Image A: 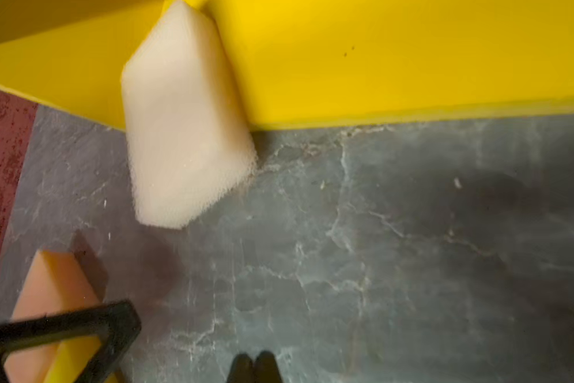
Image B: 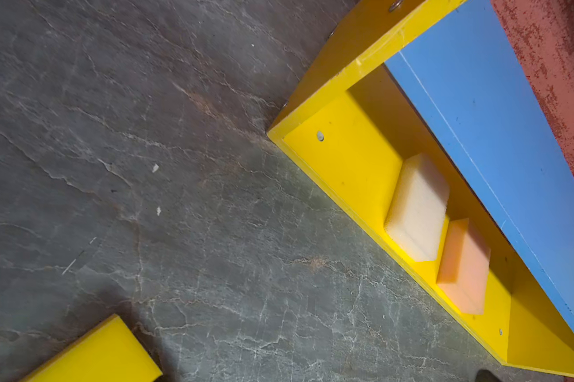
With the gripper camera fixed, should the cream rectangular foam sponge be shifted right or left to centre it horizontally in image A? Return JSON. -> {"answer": "right"}
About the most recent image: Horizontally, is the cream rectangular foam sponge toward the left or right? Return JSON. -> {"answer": "right"}
